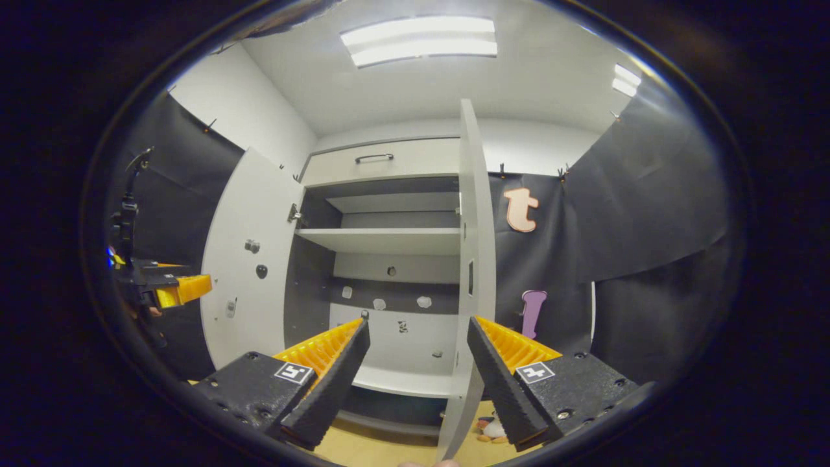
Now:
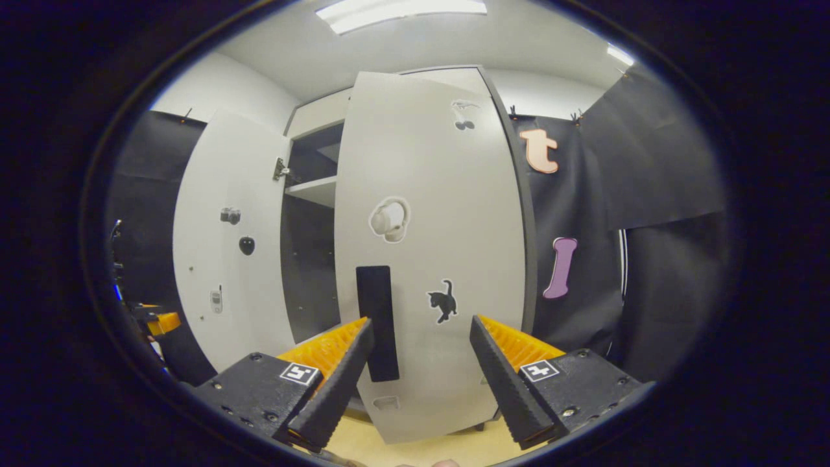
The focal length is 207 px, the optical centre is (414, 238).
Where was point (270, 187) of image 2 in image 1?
[284, 226]
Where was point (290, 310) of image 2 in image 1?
[284, 327]
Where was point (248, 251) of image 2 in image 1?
[261, 276]
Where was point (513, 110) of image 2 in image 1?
[502, 168]
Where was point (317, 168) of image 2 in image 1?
[324, 217]
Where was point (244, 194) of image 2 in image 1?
[264, 230]
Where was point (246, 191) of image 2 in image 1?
[265, 227]
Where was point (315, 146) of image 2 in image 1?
[325, 196]
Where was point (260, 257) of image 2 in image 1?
[270, 282]
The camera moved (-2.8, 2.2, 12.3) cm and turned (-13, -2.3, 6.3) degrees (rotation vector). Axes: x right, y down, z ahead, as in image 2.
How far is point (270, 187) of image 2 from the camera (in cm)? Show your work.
Same point in image 1: (284, 226)
Lens distortion: too large to triangulate
Estimated depth ~ 34.0 cm
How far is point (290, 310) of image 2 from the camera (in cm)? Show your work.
Same point in image 1: (284, 327)
Lens distortion: too large to triangulate
Estimated depth ~ 38.5 cm
